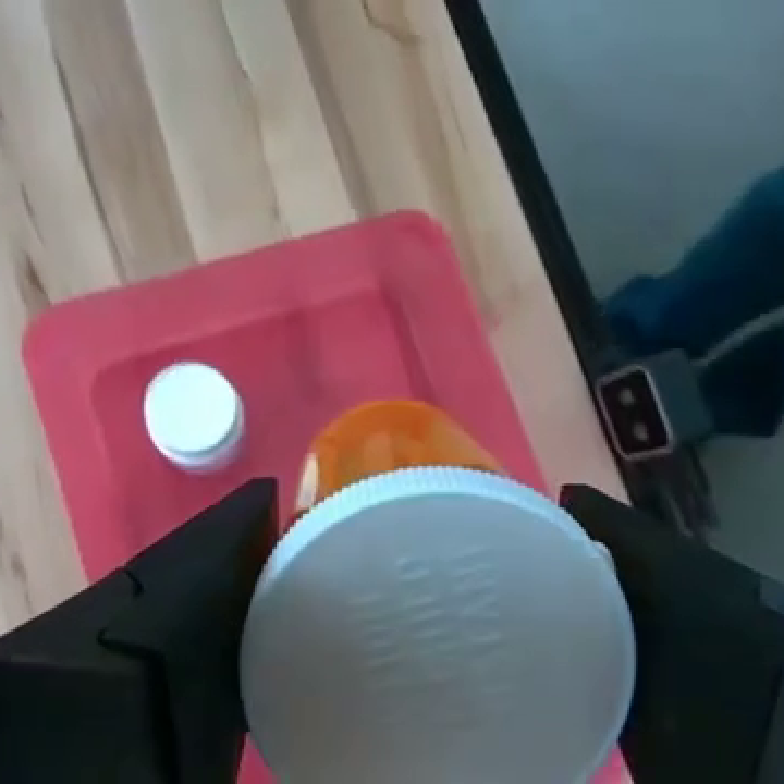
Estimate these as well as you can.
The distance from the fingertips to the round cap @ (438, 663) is 0.034 metres.
